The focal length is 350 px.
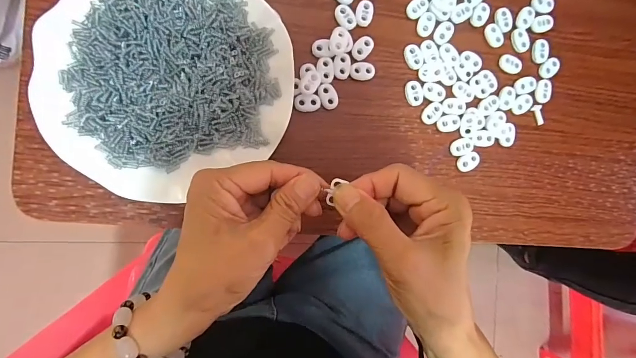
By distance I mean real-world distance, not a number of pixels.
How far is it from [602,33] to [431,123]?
21.6 cm

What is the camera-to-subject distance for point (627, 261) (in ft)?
1.762

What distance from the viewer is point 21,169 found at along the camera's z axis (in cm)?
27.5

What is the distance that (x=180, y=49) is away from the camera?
10.91 inches

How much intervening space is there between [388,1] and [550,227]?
0.274 meters

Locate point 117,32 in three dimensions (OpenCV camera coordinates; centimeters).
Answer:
(-15.1, -11.0, 26.8)

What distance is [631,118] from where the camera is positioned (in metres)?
0.368

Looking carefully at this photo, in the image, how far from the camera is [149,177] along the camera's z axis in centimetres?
27.6

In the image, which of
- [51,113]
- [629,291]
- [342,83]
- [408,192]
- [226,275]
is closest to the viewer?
[226,275]

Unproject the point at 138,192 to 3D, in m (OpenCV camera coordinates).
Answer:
(-0.138, 0.011, 0.271)

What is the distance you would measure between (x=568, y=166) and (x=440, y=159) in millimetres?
142

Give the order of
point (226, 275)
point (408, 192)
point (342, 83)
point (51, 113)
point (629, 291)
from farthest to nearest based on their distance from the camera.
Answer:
point (629, 291) > point (342, 83) > point (51, 113) > point (408, 192) > point (226, 275)

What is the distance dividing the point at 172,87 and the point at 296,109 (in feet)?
0.331

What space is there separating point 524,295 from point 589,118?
0.730 meters

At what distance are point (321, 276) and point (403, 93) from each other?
0.844ft

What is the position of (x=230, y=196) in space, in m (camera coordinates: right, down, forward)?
(-0.054, 0.011, 0.216)

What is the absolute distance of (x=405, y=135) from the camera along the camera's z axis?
1.084 feet

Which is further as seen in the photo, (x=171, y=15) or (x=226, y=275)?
(x=171, y=15)

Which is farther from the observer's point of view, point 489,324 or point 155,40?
point 489,324

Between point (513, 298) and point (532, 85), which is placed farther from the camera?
point (513, 298)

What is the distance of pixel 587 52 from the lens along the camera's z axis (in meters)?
0.362

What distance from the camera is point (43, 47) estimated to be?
257mm

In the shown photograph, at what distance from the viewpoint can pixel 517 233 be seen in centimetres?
35.1
